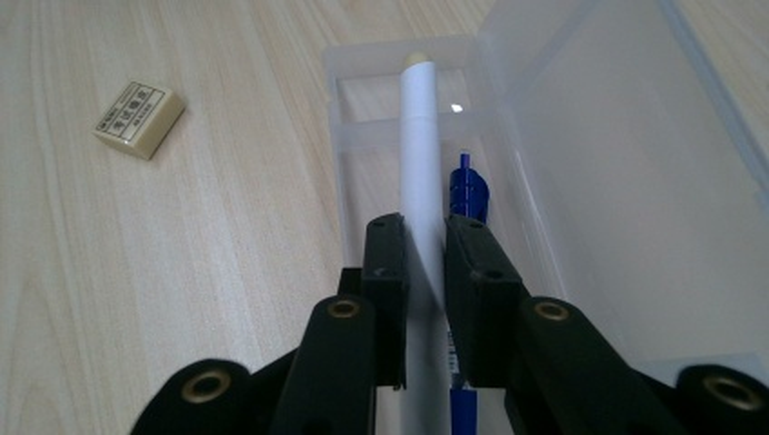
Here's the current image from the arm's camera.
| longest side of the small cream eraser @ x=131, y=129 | 3.3 cm. |
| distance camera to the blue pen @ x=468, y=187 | 16.3 cm. |
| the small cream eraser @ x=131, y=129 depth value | 16.7 cm. |
